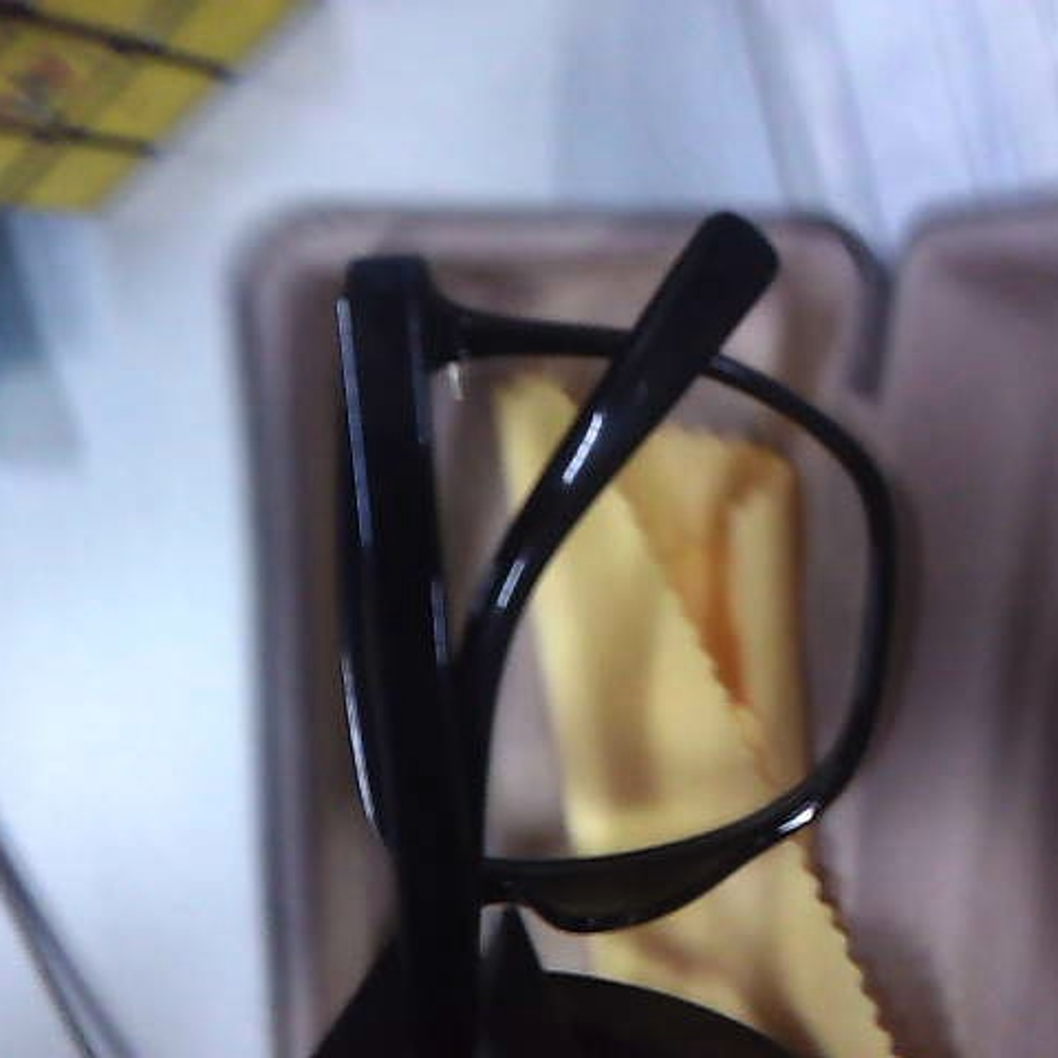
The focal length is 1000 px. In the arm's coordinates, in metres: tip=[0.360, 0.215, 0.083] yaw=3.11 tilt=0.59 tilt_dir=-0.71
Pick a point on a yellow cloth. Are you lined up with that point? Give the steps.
Yellow cloth: at (664, 662)
Where the gripper would land: (537, 848)
Error right in the image ≈ 0.010 m
Error up in the image ≈ 0.020 m
Image right, in the arm's axes = (cos(yaw), sin(yaw)) = (cos(3.11), sin(3.11)) = (-1.000, 0.032)
Image up, in the arm's axes = (-sin(yaw), cos(yaw)) = (-0.032, -1.000)
Move = error right × image right + error up × image up = 0.010 × (-1.000, 0.032) + 0.020 × (-0.032, -1.000) = (-0.011, -0.020) m
New position = tip + move = (0.360, 0.215) + (-0.011, -0.020) = (0.349, 0.195) m
Length of the move = √((-0.011)² + (-0.020)²) = 0.023 m
Lined up (within 0.02 m)? 0.023 ≥ 0.02, so no
